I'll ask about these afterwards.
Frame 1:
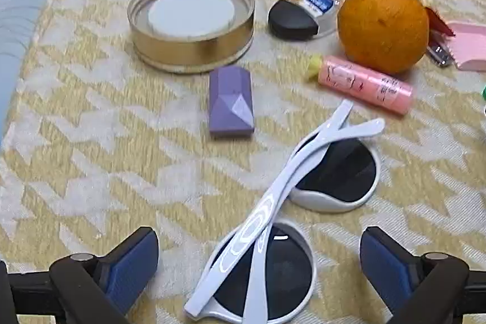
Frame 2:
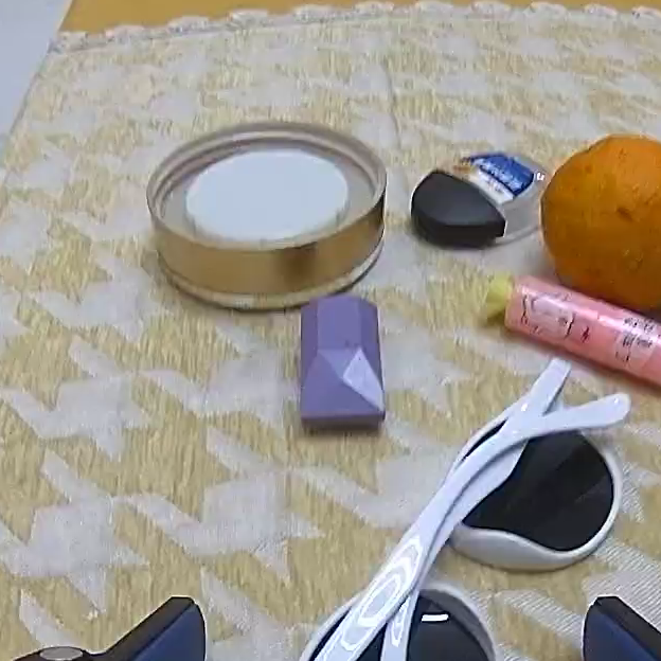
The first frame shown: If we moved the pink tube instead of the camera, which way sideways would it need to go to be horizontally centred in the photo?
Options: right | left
left
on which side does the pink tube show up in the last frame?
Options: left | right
right
